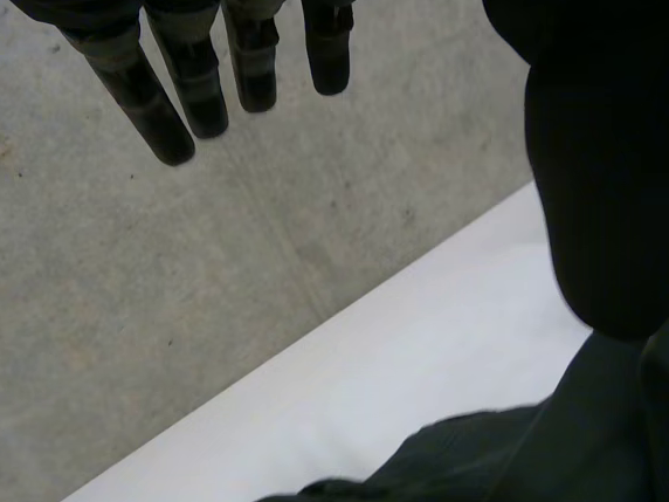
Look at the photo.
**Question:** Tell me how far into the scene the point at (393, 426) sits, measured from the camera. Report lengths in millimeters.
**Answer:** 392 mm

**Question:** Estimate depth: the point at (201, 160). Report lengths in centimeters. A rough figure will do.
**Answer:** 64 cm

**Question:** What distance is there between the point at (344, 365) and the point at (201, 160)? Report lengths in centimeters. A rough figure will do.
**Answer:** 34 cm

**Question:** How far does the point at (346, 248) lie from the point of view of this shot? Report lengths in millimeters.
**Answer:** 731 mm

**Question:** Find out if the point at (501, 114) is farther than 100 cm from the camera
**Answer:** no

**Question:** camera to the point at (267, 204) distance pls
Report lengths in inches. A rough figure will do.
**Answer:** 27 in

